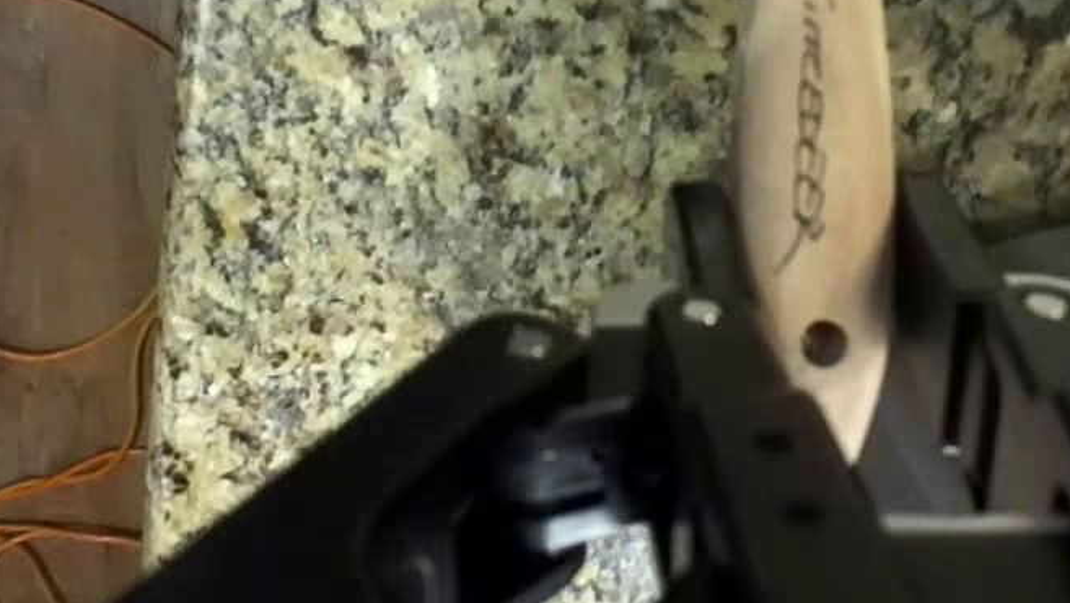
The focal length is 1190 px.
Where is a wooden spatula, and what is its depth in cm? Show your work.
Pixel: (813, 36)
Edges: (748, 11), (883, 10)
Size in pixels = √((883 − 748)² + (11 − 10)²) = 135 px
Physical size ≈ 1.9 cm
Depth = focal length × physical size ÷ size in pixels = 1190 × 1.9 ÷ 135 = 16.7 cm
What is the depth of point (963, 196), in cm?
41.1
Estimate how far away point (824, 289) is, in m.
0.156
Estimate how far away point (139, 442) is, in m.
1.420
